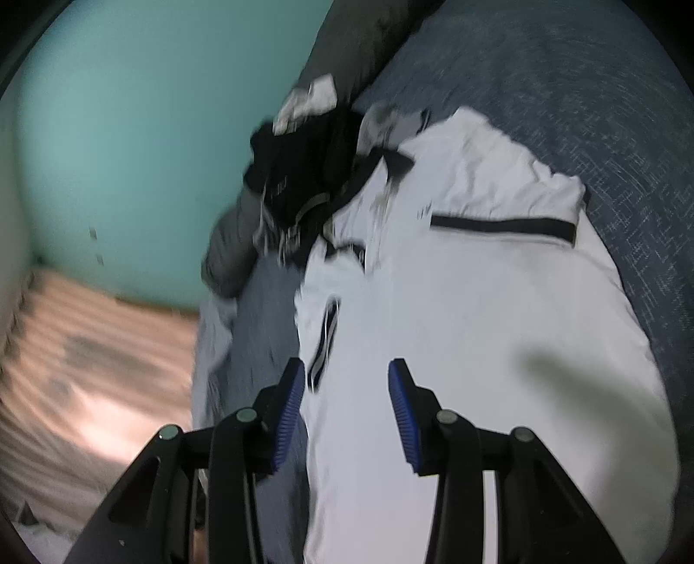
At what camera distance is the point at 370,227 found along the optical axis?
39.8 centimetres

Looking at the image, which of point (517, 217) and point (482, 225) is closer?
point (517, 217)

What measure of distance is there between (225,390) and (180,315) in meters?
1.182

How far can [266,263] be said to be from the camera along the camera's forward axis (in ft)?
3.258

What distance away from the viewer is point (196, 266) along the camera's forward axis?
5.182 ft

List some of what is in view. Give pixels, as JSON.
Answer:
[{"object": "teal wall", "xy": [130, 130]}, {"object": "folded sleeve band", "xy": [325, 339]}]

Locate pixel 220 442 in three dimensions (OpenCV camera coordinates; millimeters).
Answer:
(-36, 40, 62)

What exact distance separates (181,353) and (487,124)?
2237 mm

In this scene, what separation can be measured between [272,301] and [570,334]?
77.0 cm

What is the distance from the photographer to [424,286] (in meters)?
0.276

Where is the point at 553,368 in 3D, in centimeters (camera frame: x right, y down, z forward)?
(14.4, 4.8, 14.2)

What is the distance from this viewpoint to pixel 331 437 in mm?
354

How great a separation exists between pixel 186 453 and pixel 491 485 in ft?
0.667

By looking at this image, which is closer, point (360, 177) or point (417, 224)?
point (417, 224)

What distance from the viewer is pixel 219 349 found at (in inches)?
50.43

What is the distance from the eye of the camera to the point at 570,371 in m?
0.129

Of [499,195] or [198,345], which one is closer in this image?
[499,195]

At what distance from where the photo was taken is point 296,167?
54.8 cm
